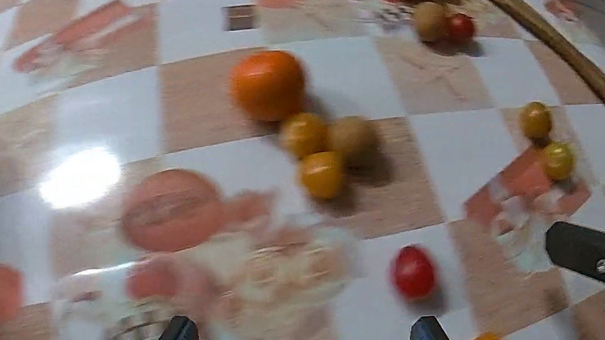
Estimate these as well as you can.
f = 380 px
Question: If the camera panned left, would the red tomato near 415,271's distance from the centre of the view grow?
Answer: yes

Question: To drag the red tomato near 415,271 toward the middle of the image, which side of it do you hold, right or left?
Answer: left

